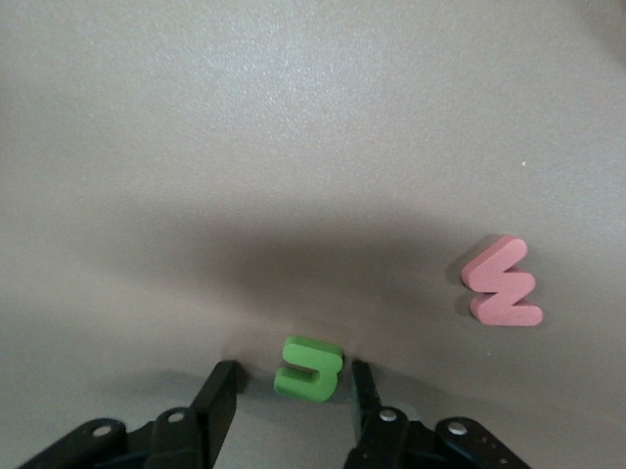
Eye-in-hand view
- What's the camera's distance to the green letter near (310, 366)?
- Around 148 mm.
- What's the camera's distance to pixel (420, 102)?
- Around 134 mm.
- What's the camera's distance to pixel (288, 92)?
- Around 133 mm.
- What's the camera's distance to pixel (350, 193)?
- Around 140 mm.
